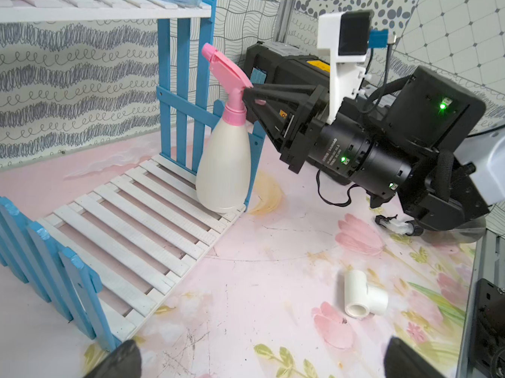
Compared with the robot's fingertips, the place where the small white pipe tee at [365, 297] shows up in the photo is higher.
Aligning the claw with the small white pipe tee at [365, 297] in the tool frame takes 15.3 cm right and 18.8 cm down.
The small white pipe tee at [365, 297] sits 32.4 cm from the gripper's fingertips.
